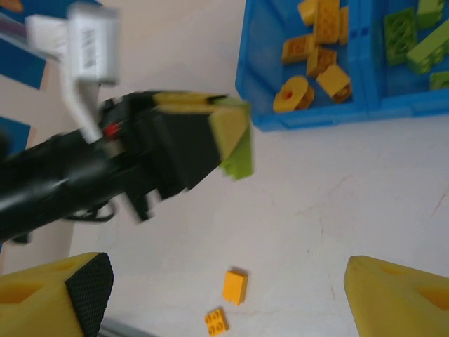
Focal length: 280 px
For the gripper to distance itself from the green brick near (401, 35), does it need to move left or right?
left
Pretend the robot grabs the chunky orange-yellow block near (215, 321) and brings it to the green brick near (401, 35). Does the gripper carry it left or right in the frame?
right
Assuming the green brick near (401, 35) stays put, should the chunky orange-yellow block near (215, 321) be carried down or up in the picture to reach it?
up
